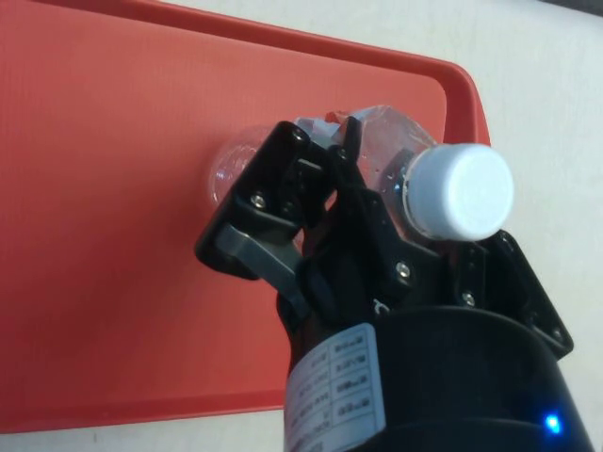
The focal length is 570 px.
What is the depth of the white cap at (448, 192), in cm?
18.3
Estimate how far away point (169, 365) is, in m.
0.380
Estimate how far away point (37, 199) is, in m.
0.338
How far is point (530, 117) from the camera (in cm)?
48.6
